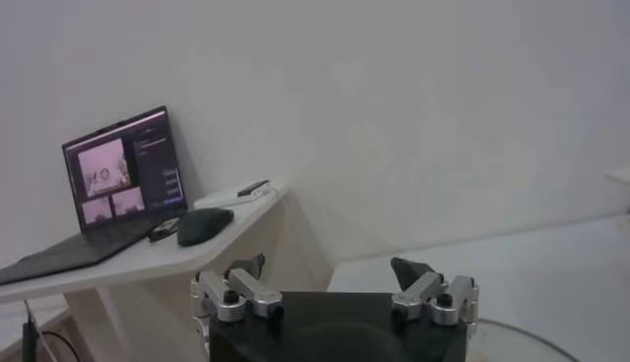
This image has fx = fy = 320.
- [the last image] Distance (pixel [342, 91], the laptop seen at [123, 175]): 58.6 centimetres
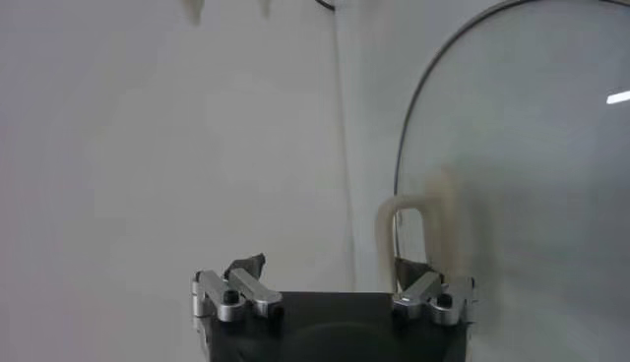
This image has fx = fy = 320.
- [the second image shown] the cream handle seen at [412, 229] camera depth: 30.6 centimetres
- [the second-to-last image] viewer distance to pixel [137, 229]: 66.6 centimetres
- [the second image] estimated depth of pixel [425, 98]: 26.4 centimetres
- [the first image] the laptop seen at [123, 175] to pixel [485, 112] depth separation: 21.7 centimetres
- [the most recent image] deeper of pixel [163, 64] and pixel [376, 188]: Pixel [163, 64]
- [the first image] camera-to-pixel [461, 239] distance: 65.5 centimetres
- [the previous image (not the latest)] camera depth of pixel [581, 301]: 41.9 centimetres
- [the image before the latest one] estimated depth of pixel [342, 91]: 65.4 centimetres
